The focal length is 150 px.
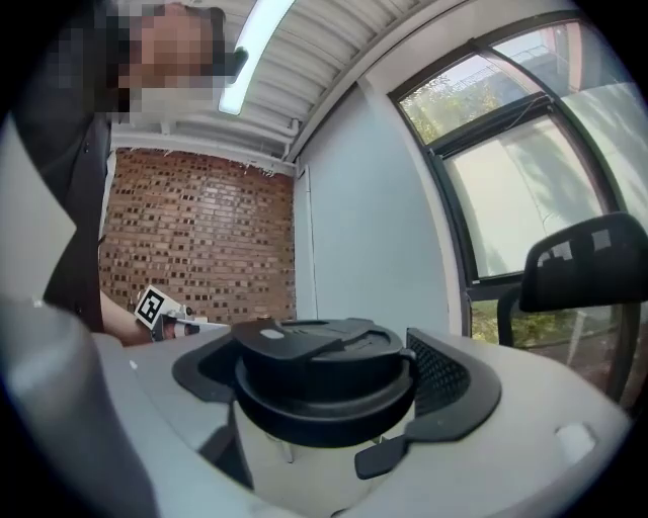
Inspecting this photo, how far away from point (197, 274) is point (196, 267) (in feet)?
0.200

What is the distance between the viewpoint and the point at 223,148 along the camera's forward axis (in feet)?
4.004

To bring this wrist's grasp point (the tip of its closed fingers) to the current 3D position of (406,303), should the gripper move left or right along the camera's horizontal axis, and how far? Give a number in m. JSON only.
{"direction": "right", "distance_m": 0.350}

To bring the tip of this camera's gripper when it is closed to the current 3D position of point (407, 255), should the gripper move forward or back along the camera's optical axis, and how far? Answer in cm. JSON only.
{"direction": "forward", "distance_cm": 53.0}

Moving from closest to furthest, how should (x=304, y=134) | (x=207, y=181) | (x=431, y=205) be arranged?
(x=431, y=205) < (x=207, y=181) < (x=304, y=134)

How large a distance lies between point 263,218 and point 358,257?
1.135m

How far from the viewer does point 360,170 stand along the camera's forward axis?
90.2cm

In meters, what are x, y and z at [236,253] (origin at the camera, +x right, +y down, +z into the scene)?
(-0.848, -0.005, 1.285)

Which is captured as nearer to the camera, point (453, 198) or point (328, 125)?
point (453, 198)

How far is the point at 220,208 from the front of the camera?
49.51 inches

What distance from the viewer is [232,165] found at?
4.550 feet

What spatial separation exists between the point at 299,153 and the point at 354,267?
5.649 ft

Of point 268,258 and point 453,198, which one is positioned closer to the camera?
point 453,198

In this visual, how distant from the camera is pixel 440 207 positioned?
0.678m

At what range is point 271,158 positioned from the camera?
1.541m

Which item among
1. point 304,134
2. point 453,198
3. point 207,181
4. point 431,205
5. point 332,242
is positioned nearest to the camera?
point 431,205

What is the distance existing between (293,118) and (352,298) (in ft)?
6.526

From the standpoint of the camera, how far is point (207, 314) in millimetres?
1032

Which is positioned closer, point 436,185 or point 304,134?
point 436,185

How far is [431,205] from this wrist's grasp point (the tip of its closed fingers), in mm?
688

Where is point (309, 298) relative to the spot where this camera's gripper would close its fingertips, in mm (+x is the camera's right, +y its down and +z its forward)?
(-164, 343, 1204)

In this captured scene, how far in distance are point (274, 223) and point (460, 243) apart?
1582 mm

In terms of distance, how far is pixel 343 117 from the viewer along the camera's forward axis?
1.076 m

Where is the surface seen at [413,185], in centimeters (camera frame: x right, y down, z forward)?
(38.3, -31.0, 60.9)

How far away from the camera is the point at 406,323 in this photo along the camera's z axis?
605 millimetres

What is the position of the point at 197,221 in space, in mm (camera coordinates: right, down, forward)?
(-1174, -296, 1116)

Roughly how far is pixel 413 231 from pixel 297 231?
1236mm
